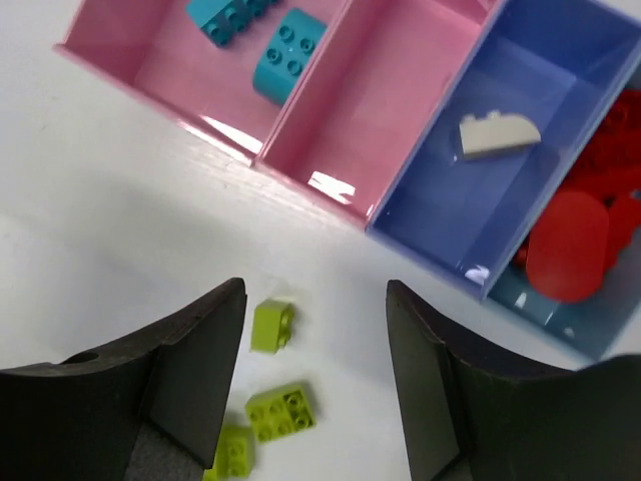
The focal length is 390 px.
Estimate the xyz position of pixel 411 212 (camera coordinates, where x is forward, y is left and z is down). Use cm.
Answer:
(28.6, -5.9, -1.8)

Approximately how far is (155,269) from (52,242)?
0.095 metres

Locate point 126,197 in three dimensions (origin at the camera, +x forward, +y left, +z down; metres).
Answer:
(0.316, 0.164, -0.032)

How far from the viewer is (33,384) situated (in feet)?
0.152

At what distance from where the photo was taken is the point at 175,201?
31.1 cm

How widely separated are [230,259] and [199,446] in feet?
0.700

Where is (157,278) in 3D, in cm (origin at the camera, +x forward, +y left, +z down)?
(31.6, 13.8, 3.3)

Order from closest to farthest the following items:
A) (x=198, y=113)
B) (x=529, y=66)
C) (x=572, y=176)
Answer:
(x=572, y=176)
(x=529, y=66)
(x=198, y=113)

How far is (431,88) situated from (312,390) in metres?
0.242

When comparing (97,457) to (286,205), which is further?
(286,205)

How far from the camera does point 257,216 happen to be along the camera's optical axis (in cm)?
30.3

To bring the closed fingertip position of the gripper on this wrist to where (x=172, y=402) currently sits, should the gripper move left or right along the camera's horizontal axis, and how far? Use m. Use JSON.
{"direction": "left", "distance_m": 0.028}

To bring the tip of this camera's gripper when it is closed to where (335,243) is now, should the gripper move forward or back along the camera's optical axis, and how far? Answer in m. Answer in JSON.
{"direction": "forward", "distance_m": 0.148}

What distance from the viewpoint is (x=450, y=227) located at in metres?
0.284

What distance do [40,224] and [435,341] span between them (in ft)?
1.182

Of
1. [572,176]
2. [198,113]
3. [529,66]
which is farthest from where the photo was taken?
[198,113]

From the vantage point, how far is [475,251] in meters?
0.268

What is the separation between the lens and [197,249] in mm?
310

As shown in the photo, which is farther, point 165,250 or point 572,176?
point 165,250

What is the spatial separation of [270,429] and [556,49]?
1.076ft

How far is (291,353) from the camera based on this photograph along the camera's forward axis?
305 mm

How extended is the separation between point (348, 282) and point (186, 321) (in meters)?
0.203

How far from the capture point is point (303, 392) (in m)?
0.288

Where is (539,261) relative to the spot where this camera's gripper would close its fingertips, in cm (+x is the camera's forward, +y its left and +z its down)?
(7.2, -12.4, -0.6)

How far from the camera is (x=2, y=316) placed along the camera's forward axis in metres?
0.335

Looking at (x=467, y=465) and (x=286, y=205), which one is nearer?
(x=467, y=465)

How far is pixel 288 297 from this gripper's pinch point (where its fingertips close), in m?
0.158
